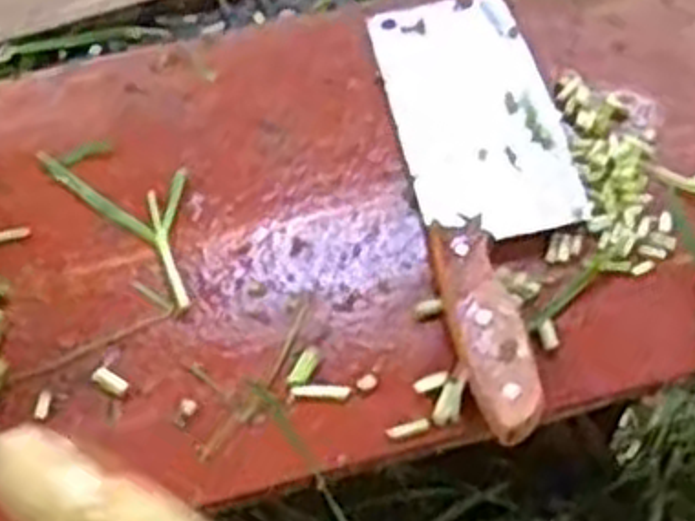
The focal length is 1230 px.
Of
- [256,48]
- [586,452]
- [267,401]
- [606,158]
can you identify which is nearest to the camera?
[267,401]

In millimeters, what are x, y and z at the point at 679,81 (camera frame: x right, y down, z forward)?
(185, -100, 683)

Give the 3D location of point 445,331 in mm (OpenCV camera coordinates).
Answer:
(46, 34, 583)

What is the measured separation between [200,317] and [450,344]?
0.121m

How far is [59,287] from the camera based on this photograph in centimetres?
60.6

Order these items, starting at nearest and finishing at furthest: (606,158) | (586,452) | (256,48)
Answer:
(606,158) → (256,48) → (586,452)

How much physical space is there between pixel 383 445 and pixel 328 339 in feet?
0.187

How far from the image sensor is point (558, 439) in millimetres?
837

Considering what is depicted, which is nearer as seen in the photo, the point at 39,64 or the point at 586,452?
the point at 39,64

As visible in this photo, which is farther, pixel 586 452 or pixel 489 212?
pixel 586 452

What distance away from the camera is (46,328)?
0.592 meters

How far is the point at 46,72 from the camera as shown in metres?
0.700

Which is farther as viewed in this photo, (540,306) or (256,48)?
(256,48)

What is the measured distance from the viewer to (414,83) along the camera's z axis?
67.0 centimetres

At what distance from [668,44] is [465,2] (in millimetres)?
118

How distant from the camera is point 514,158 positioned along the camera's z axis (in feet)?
2.068

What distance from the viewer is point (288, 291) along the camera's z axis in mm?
599

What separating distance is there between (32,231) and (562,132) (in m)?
0.277

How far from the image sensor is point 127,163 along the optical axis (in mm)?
646

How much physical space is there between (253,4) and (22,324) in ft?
0.862

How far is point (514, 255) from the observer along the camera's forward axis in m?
0.612

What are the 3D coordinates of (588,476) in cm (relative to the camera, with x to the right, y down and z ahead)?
(15.9, 14.3, 82.2)

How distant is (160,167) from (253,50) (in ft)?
0.341
